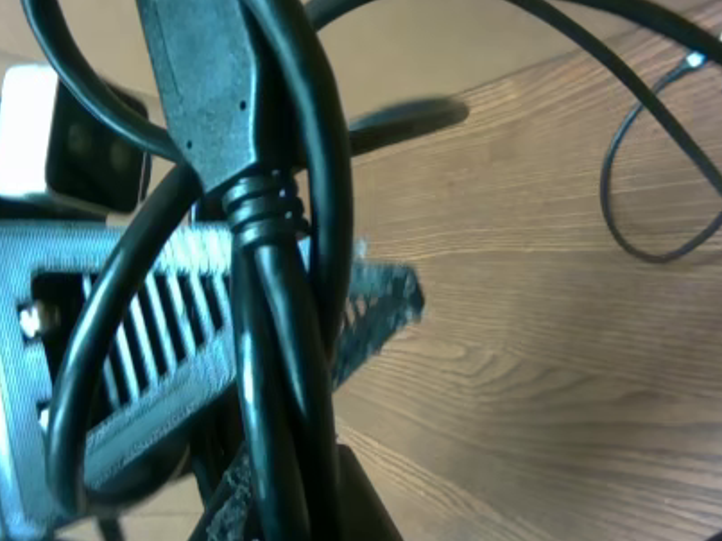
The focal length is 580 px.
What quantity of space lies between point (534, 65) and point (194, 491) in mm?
782

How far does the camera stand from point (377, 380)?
2.176 feet

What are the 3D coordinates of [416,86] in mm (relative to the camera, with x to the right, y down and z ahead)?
(57, -193, 611)

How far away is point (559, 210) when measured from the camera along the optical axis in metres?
0.47

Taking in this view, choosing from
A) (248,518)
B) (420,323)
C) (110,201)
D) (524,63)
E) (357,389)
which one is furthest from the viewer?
(357,389)

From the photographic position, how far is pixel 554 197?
482 mm

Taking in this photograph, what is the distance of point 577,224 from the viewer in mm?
458

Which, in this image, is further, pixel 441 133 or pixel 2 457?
pixel 441 133

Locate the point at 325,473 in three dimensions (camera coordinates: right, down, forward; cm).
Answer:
(-0.5, 2.5, 7.3)

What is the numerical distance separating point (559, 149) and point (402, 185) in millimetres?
225

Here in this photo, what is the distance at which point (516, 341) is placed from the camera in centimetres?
49.4

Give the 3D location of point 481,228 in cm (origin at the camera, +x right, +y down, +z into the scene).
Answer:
(11.1, -4.0, 55.1)

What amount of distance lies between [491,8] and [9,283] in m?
0.42

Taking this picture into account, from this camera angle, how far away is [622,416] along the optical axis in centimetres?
40.4

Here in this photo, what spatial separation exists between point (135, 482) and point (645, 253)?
0.38m

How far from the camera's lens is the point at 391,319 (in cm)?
19.0

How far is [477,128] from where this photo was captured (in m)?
0.58

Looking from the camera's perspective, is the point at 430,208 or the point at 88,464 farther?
the point at 430,208

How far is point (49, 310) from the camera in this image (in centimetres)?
11.7

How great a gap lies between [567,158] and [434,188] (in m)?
0.17

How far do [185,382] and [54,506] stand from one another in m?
0.03

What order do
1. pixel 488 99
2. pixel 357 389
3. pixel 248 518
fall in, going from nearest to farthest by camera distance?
1. pixel 248 518
2. pixel 488 99
3. pixel 357 389

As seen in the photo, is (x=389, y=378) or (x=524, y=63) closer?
(x=524, y=63)
